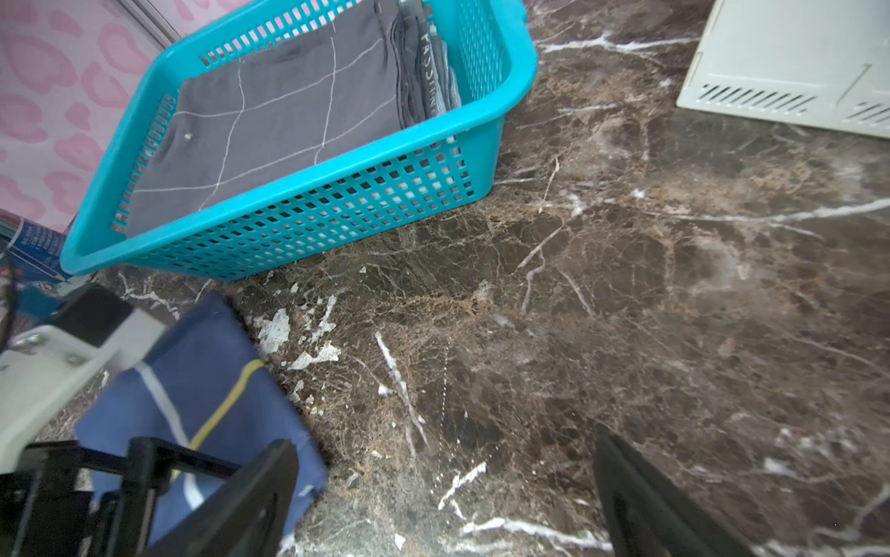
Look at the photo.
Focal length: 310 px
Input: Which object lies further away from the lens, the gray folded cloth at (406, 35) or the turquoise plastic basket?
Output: gray folded cloth
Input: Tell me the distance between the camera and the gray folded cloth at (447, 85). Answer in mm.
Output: 289
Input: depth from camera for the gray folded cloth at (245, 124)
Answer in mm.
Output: 279
